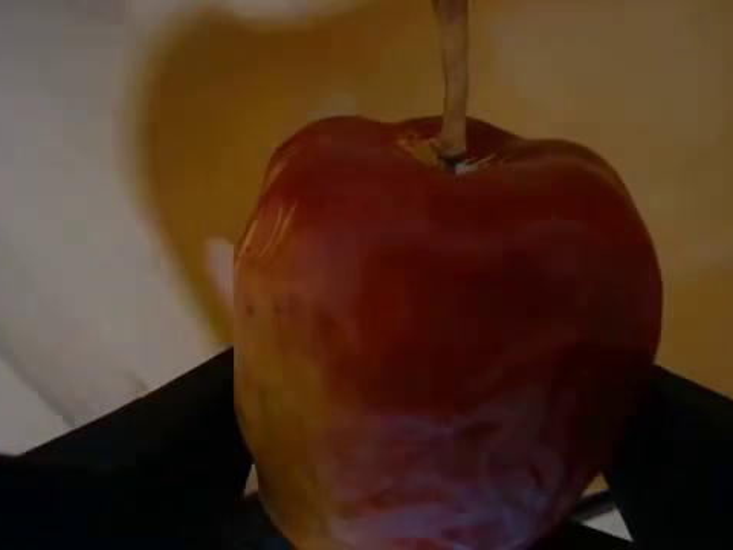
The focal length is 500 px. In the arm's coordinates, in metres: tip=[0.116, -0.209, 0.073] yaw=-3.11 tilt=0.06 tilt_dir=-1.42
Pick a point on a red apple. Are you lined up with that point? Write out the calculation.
Red apple: at (449, 330)
Going straight down, the gripper lands at: (429, 365)
Offset right in the picture ≈ -0.001 m
Offset up in the picture ≈ 0.026 m
Picture right, in the arm's axes = (cos(yaw), sin(yaw)) = (cos(-3.11), sin(-3.11)) = (-1.000, -0.032)
Picture up, in the arm's axes = (-sin(yaw), cos(yaw)) = (0.032, -1.000)
Move = offset right × picture right + offset up × picture up = -0.001 × (-1.000, -0.032) + 0.026 × (0.032, -1.000) = (0.002, -0.026) m
Goal = tip + move = (0.116, -0.209) + (0.002, -0.026) = (0.118, -0.235) m
Length of the move = √(0.002² + (-0.026)²) = 0.026 m
Lined up (within 0.02 m)? 0.026 ≥ 0.02, so no
